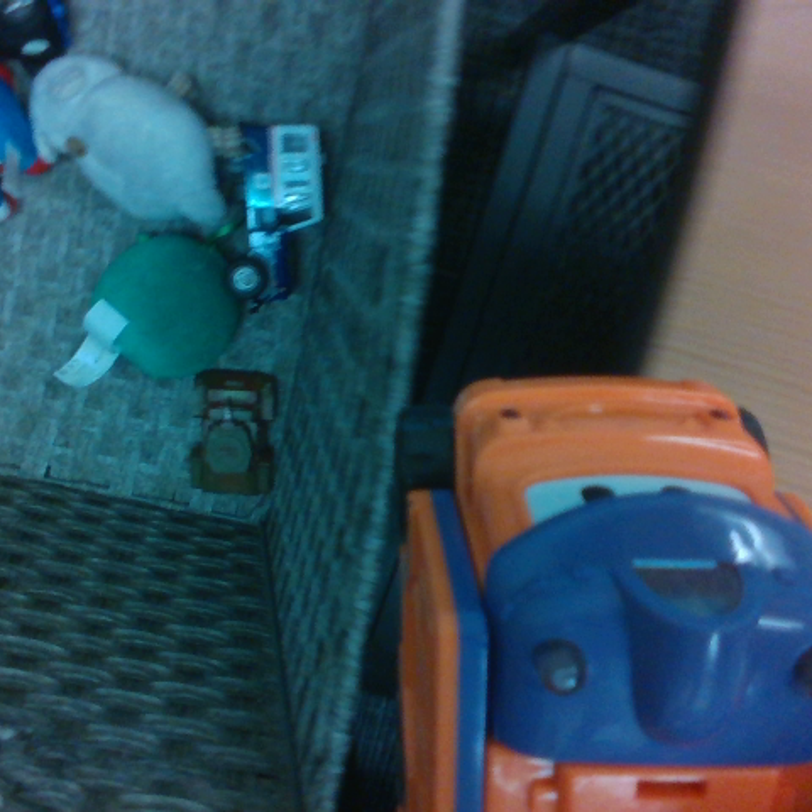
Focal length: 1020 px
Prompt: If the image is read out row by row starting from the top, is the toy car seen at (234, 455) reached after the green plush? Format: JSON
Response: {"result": "yes"}

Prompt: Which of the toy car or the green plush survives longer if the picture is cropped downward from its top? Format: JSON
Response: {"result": "the toy car"}

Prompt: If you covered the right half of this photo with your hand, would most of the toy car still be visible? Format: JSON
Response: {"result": "yes"}

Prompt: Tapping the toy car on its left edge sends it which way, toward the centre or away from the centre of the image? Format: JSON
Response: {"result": "toward the centre"}

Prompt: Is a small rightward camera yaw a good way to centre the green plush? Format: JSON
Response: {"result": "no"}

